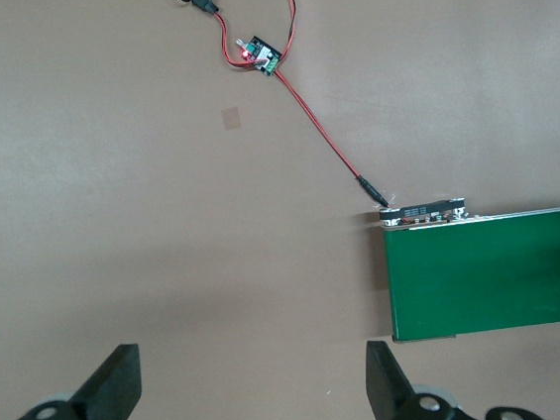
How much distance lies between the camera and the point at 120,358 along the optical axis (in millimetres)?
136

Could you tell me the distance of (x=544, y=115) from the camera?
54.4 cm

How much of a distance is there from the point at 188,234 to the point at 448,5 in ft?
1.62

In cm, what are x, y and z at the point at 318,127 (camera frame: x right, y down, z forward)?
(5.5, -11.9, 54.9)

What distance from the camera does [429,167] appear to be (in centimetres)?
55.4

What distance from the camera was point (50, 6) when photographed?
53.7cm

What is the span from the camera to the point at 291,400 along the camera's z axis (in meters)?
0.59

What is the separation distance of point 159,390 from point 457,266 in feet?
1.55

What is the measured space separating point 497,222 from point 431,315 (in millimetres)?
147

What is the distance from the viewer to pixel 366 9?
53.3 centimetres

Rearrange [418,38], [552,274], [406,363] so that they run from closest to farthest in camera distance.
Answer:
1. [552,274]
2. [418,38]
3. [406,363]

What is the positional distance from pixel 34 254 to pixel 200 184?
0.900 feet

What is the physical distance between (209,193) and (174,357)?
0.840 feet

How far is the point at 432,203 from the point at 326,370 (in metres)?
0.29

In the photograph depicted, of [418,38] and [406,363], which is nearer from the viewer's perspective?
[418,38]

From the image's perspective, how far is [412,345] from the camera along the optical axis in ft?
1.90

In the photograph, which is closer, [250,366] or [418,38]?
[418,38]

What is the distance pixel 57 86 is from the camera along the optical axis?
1.799 ft

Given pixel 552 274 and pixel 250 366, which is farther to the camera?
pixel 250 366

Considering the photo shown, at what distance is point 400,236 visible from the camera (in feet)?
1.63

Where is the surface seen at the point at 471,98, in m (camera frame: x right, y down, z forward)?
(0.273, -0.159, 0.544)

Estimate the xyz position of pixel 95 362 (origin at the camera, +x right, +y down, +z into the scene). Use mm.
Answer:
(-283, 234, 587)

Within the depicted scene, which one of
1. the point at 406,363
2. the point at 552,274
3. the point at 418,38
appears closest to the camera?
the point at 552,274
